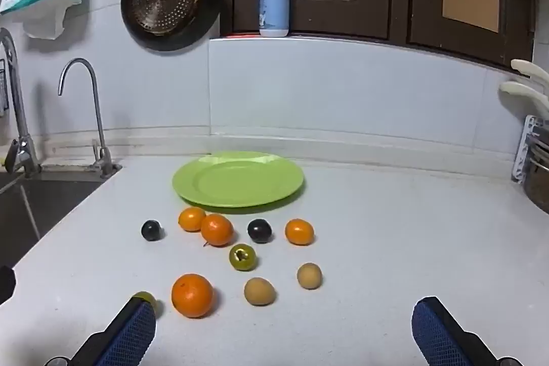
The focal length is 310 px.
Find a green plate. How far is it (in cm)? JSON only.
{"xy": [224, 178], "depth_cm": 53.2}
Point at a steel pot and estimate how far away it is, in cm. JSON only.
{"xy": [542, 183], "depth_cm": 46.8}
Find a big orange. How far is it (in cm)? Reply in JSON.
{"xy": [193, 295], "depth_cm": 25.9}
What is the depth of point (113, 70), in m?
0.571
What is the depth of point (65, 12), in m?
0.459
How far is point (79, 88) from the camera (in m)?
0.593
